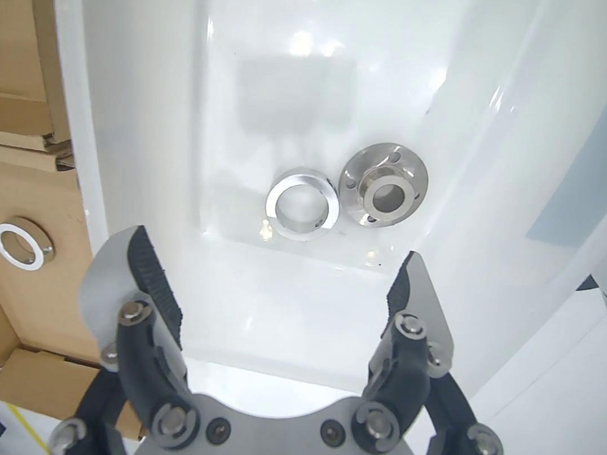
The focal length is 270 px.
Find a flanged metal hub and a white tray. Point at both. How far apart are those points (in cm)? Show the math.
Flanged metal hub: at (383, 183), depth ≈ 15.6 cm
White tray: at (285, 82), depth ≈ 15.6 cm
Difference in the image plane ≈ 8.3 cm
Depth difference = 15.6 − 15.6 = 0.0 cm
Straight-line distance = √(difference in the image plane² + depth difference²) = √(8.3² + 0.0²) = 8.3 cm
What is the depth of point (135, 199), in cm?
19.9
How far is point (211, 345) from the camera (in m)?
0.29
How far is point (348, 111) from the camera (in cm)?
16.0
